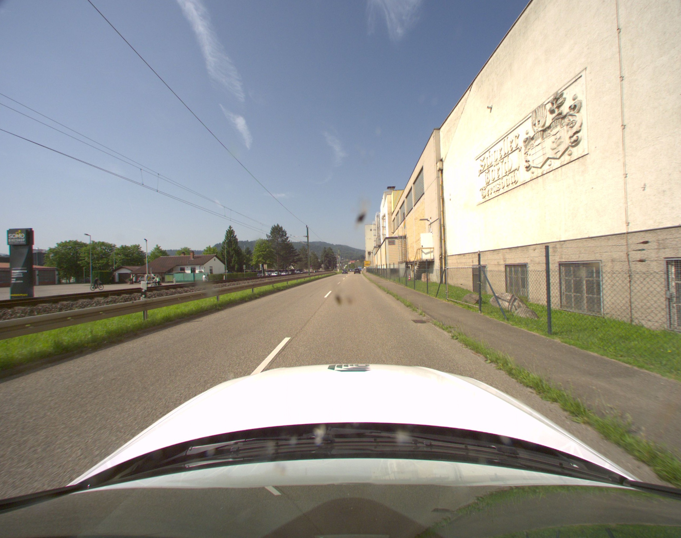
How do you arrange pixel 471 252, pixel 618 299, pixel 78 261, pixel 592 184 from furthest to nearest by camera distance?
1. pixel 78 261
2. pixel 471 252
3. pixel 592 184
4. pixel 618 299

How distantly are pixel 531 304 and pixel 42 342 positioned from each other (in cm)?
1376

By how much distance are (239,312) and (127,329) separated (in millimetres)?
3668

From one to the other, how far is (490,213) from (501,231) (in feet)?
4.05

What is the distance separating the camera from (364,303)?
37.9 ft

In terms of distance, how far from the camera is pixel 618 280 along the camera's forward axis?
688 cm

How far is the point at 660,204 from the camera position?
19.6 feet

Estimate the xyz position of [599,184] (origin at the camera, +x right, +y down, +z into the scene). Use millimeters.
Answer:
(7304, -2359, 7306)

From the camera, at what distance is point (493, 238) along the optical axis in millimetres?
12390

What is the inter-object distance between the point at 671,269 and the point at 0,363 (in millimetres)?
13059

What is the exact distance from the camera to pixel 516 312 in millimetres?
7408

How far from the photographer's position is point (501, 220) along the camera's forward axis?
38.6 feet

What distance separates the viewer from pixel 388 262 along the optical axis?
32393 mm

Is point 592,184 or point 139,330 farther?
point 592,184

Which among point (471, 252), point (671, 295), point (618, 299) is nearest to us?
point (671, 295)

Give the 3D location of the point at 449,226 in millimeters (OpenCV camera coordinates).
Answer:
(6938, -2713, 16994)

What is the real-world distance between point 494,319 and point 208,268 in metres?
59.7

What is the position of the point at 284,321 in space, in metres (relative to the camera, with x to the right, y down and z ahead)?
(-1.80, 1.60, 7.59)

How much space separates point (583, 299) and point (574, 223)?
7.81 feet

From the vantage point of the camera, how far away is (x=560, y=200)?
8612 millimetres

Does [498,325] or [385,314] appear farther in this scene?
[385,314]

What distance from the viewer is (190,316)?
833 centimetres

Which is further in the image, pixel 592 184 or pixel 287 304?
pixel 287 304
